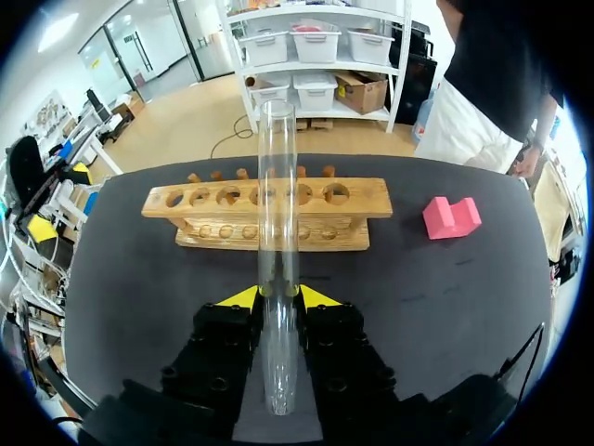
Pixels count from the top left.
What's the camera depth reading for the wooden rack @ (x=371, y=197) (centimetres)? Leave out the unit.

14.5

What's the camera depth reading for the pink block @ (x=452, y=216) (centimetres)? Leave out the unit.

17.6

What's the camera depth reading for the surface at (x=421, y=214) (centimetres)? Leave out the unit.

22.2

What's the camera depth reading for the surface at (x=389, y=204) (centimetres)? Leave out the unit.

14.0

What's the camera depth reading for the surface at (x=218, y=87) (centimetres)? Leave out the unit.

226.5

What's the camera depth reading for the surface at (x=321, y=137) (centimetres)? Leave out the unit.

141.6

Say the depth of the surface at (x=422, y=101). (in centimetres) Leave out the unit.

115.6

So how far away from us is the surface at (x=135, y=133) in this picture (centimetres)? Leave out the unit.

209.5

